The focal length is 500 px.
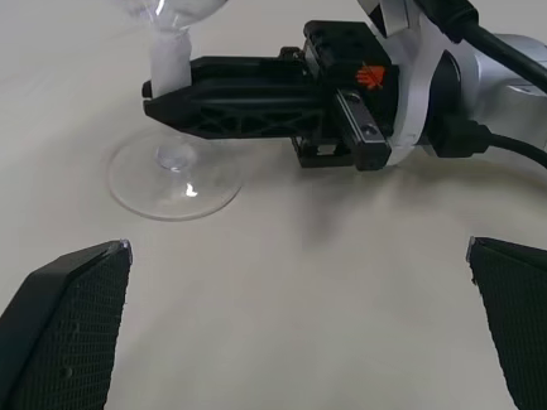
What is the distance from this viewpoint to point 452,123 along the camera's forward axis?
0.718 feet

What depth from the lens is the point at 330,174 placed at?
27.2 cm

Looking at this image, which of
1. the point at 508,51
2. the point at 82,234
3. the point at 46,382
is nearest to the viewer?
the point at 46,382

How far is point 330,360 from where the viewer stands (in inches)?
7.38

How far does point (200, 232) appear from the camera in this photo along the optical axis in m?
0.229

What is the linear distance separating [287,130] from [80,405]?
0.168m

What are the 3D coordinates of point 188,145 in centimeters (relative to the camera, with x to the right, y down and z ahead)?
(-4.7, -3.3, 27.7)

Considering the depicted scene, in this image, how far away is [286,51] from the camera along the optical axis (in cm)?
24.7

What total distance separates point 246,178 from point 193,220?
0.135 feet

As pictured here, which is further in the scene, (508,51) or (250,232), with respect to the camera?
(250,232)

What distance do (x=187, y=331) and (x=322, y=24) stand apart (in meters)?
0.149

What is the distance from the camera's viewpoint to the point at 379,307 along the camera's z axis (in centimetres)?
21.0

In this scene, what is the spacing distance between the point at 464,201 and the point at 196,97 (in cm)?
15.5

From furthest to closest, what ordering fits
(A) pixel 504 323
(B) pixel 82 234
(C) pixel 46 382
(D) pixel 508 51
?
(B) pixel 82 234 > (D) pixel 508 51 > (A) pixel 504 323 > (C) pixel 46 382

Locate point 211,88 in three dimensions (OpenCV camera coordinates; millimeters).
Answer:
(-26, -49, 208)

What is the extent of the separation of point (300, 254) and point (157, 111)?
0.291 ft

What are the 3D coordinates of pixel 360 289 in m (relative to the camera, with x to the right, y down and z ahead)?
(0.037, 0.037, 0.216)

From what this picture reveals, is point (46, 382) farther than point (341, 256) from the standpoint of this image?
No

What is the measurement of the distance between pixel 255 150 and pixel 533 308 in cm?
21.1

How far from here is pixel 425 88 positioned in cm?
20.6

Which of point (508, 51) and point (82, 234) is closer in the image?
point (508, 51)

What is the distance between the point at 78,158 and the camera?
0.258 meters

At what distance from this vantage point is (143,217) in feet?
0.761
